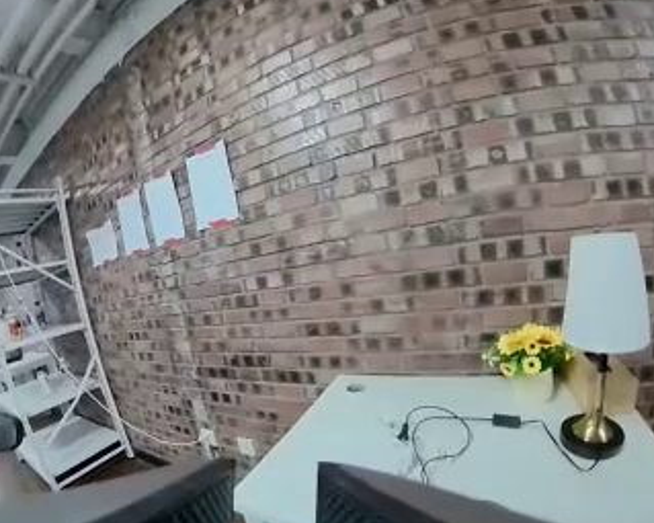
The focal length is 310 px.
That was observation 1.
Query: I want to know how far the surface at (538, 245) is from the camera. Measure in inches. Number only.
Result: 29.8
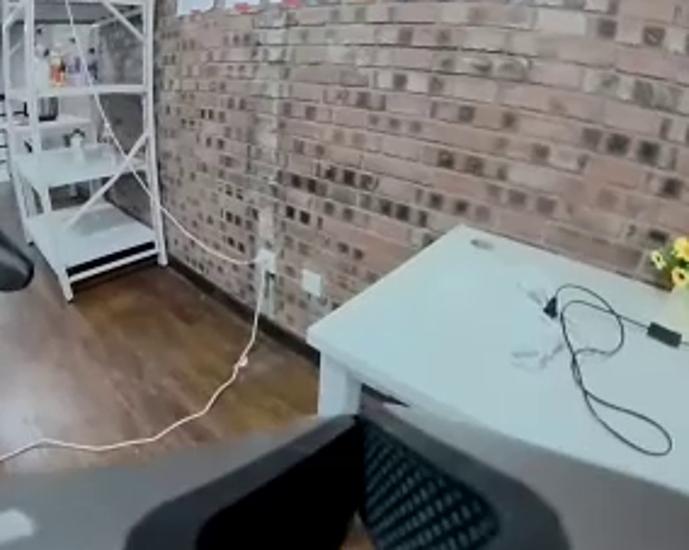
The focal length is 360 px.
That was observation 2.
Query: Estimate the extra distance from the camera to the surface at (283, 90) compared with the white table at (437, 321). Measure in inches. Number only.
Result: 23.1
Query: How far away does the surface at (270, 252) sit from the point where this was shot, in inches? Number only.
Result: 57.5
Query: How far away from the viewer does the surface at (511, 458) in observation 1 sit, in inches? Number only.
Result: 18.6
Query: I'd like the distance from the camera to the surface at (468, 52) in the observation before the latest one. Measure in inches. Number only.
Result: 30.3
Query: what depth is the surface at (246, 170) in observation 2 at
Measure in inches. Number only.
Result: 54.3
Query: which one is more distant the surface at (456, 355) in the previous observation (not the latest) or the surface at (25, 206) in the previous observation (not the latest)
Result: surface at (25, 206) in the previous observation (not the latest)
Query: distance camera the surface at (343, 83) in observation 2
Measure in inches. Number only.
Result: 39.1
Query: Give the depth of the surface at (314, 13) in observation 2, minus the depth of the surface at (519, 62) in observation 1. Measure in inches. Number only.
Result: 9.1
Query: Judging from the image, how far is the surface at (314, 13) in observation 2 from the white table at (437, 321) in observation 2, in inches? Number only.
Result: 39.1
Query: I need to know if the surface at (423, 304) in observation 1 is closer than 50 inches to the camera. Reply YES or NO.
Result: YES
